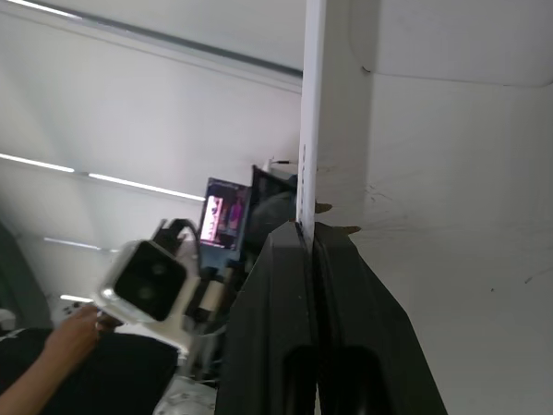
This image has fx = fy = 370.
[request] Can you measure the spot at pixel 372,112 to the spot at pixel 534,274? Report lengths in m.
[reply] 0.080 metres.
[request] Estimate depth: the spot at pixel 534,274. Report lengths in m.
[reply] 0.127 metres.
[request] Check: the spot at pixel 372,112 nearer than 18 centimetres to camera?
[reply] Yes.
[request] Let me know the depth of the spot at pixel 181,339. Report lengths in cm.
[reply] 24.5 centimetres.
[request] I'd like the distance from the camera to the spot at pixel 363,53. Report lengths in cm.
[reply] 11.8 centimetres.
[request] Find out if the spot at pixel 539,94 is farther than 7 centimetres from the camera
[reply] Yes.
